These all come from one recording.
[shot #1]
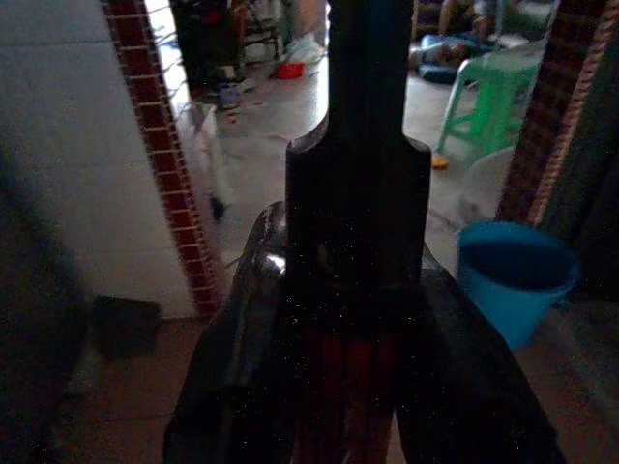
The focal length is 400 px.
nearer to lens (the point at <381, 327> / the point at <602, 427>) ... the point at <381, 327>
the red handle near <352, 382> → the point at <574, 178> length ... 110.6 cm
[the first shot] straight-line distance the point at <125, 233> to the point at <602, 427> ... 114.9 cm
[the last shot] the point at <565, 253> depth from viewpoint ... 91.8 cm
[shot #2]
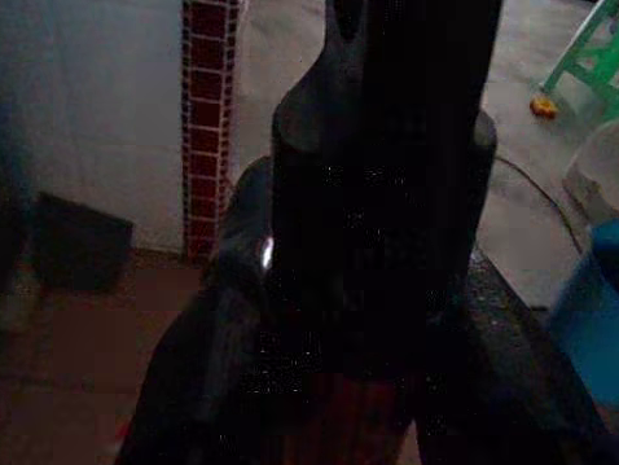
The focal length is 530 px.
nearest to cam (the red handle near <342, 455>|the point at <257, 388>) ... the point at <257, 388>
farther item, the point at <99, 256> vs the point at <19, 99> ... the point at <99, 256>
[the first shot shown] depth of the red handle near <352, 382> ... 7.3 cm
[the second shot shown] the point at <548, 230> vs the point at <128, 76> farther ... the point at <548, 230>
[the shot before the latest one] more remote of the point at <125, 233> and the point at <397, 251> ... the point at <125, 233>
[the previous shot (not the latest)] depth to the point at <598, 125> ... 88.6 cm
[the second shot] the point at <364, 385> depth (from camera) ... 7.2 cm
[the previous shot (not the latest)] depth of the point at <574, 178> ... 96.3 cm
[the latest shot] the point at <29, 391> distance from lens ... 79.4 cm
